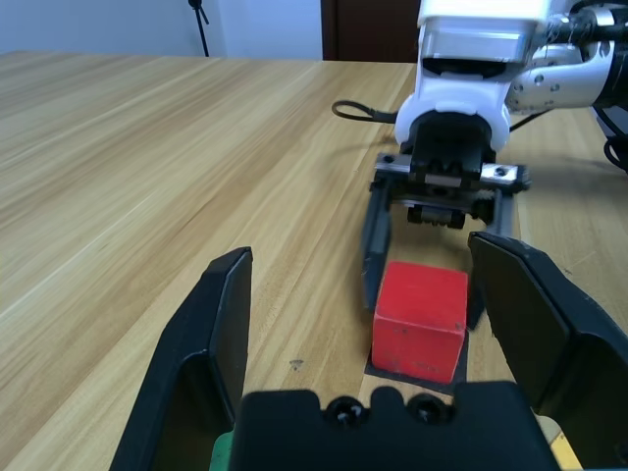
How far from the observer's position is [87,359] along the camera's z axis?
211mm

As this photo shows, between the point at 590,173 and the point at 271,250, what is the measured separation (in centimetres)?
29.0

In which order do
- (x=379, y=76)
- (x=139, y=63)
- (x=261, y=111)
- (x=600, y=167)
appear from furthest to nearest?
(x=139, y=63) > (x=379, y=76) > (x=261, y=111) > (x=600, y=167)

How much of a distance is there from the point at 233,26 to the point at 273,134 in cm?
176.9

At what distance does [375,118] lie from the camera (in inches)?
17.64

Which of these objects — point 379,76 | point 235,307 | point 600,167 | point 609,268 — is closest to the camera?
point 235,307

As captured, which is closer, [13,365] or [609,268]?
[13,365]

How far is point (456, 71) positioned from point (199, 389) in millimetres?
212

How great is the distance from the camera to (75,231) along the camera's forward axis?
310 mm

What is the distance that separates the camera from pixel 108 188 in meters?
0.363

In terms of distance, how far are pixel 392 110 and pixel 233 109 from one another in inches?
8.22

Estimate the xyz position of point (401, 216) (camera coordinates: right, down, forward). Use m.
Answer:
(0.068, -0.015, 0.303)

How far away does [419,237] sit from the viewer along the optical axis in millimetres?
281

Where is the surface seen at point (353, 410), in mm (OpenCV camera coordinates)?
(6, 28, 61)

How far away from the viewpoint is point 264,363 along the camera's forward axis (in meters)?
0.204

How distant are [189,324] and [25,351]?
7.80 inches

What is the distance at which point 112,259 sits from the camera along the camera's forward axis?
0.913 feet

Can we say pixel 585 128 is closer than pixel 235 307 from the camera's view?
No

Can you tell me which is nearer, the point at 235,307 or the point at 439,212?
the point at 235,307

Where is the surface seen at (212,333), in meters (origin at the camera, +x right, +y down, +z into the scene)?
(-0.021, 0.020, 0.079)

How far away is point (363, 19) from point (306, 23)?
528mm

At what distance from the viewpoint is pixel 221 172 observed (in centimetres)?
37.6

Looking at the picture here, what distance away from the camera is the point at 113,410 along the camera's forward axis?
186 millimetres
